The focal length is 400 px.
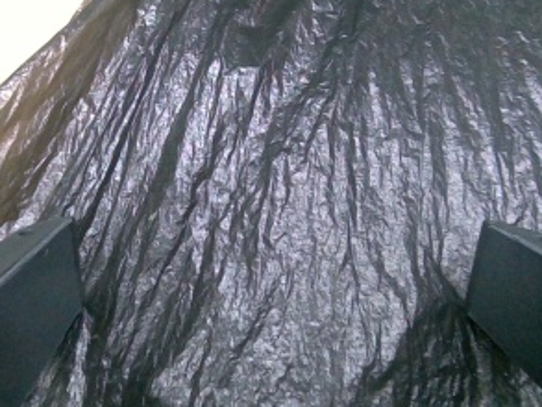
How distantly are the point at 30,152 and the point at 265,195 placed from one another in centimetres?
6.9

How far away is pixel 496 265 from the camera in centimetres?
8.3

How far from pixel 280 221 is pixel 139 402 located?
0.182ft

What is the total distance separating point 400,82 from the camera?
5.36 inches

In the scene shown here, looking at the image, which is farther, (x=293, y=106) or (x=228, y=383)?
(x=293, y=106)

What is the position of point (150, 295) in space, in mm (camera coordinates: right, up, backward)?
(-30, -23, -97)

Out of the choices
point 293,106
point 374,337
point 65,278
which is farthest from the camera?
point 293,106

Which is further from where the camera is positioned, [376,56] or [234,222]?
[376,56]

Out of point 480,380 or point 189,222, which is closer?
point 480,380

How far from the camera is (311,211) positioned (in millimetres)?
111

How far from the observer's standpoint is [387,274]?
0.347 feet

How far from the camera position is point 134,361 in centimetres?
9.0

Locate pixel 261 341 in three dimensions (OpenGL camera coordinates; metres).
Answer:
(-0.002, -0.033, -0.096)

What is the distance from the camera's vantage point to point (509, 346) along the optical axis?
0.08m

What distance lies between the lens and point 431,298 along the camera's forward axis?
3.79 inches

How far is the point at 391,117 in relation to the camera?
0.422ft

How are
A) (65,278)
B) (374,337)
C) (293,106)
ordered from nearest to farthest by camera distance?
(65,278) → (374,337) → (293,106)

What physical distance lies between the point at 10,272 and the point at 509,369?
97 millimetres

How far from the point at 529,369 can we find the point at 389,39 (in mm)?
110

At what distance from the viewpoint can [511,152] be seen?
12.5 cm

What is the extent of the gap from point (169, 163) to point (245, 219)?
2.7 centimetres

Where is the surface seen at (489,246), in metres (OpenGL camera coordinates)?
(0.043, -0.009, -0.085)

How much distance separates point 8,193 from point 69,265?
1.72 inches
